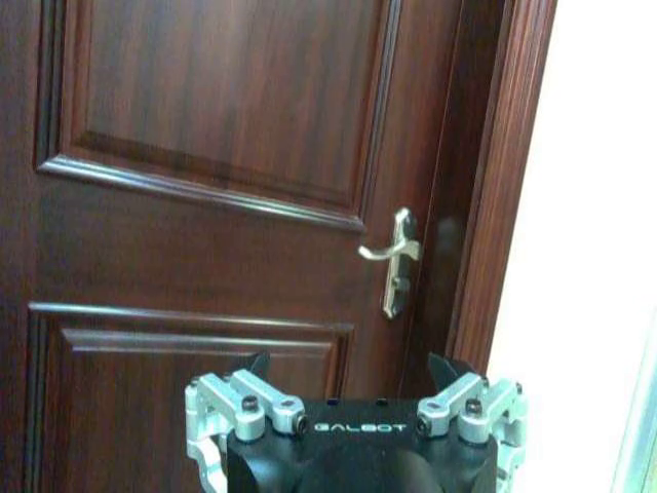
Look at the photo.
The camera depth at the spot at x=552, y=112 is twenty-one inches.
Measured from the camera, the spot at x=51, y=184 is fifteen inches away.
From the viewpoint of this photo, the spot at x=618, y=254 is twenty-five inches away.
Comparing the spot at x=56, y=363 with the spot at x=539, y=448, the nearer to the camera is the spot at x=56, y=363.
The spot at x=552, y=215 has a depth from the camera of twenty-two inches.
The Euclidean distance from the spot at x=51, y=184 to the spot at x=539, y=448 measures thirty-three inches.
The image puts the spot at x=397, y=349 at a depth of twenty-three inches.
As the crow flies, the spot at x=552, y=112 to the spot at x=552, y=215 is five inches.
